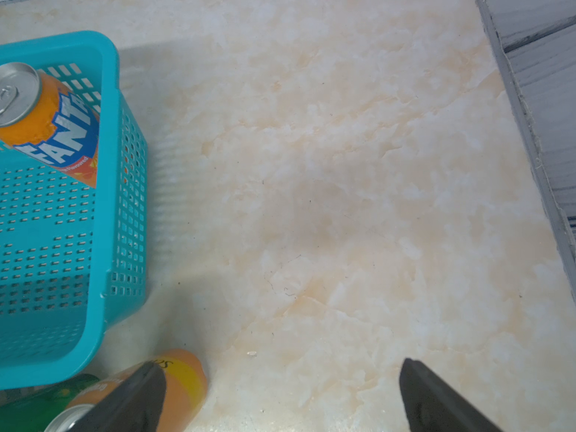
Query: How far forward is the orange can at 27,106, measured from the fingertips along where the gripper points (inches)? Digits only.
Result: 6
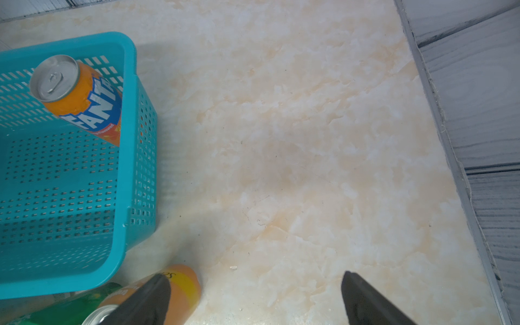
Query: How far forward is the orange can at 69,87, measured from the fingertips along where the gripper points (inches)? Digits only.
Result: 6
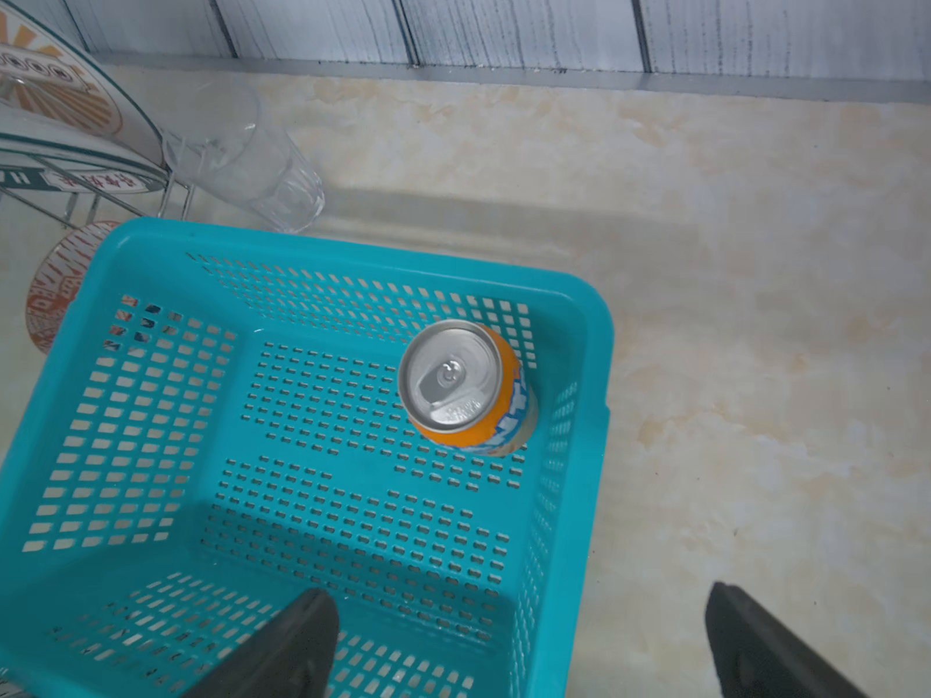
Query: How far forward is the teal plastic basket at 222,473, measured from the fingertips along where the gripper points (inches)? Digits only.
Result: 8
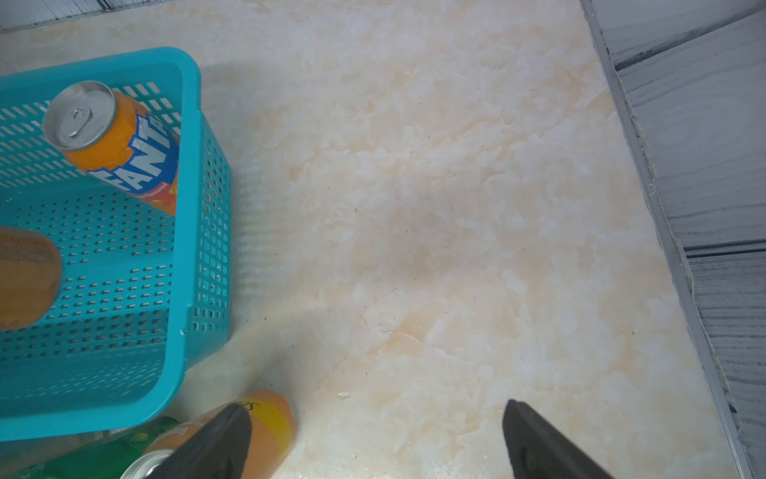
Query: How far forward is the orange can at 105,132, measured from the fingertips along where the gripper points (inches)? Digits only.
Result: 6
